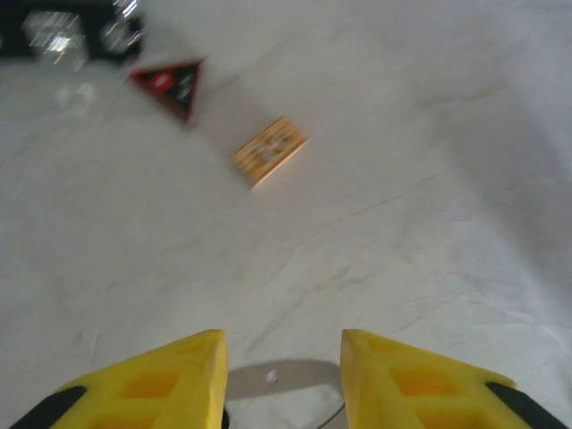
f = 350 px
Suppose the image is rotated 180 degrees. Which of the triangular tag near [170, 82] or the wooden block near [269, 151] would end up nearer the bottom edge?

the triangular tag

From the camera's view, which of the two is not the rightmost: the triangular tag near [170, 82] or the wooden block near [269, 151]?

the triangular tag

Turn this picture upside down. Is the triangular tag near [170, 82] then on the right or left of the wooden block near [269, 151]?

right

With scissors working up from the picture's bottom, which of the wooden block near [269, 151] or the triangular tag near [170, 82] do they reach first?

the wooden block

